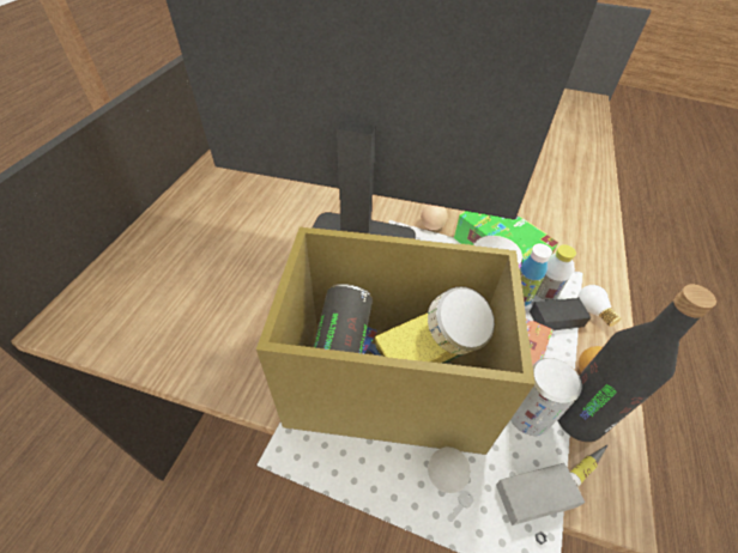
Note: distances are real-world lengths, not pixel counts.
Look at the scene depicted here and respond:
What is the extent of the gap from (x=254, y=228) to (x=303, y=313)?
354mm

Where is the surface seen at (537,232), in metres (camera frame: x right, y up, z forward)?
(0.328, 0.085, 0.825)

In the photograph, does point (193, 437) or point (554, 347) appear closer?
point (554, 347)

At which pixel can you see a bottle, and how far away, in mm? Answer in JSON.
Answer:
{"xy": [556, 274], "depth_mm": 730}

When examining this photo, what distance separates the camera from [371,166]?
0.700 metres

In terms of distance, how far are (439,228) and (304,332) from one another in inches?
15.48

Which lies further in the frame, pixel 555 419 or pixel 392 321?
pixel 392 321

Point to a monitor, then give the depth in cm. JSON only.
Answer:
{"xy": [385, 91], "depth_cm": 61.9}

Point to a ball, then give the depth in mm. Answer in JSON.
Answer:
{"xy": [434, 217], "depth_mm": 881}

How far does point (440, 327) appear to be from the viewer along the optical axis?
538mm

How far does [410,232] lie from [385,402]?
0.456 metres

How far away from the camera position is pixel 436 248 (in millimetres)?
577

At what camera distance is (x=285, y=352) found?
0.463m

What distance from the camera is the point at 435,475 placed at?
1.802 ft

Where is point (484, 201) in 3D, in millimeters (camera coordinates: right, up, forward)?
(195, 126, 715)

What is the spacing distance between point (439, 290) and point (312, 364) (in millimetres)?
250

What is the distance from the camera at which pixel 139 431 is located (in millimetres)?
1115

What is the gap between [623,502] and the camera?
57.4 cm

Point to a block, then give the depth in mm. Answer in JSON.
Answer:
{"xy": [539, 493], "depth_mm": 552}

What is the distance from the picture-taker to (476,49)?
54.8 cm

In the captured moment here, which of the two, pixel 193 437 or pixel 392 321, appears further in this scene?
pixel 193 437
